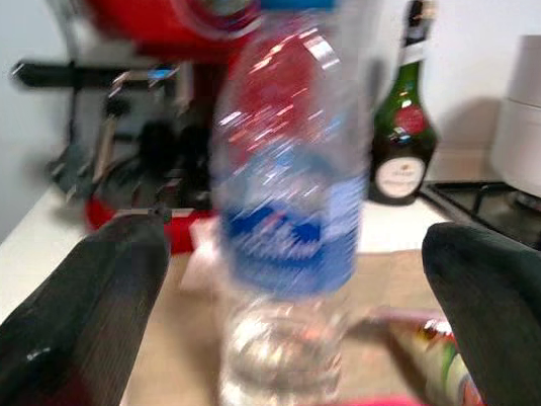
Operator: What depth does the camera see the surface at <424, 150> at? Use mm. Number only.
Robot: 489
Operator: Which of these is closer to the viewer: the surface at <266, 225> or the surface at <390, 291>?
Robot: surface at <266, 225>
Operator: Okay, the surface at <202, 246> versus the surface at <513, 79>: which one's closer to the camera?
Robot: surface at <202, 246>
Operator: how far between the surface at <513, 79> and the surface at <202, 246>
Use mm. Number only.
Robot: 395
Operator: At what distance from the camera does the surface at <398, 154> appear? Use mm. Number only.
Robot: 485
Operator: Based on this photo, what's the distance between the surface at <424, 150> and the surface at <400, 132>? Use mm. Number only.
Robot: 38
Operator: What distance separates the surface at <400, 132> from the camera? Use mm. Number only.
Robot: 480
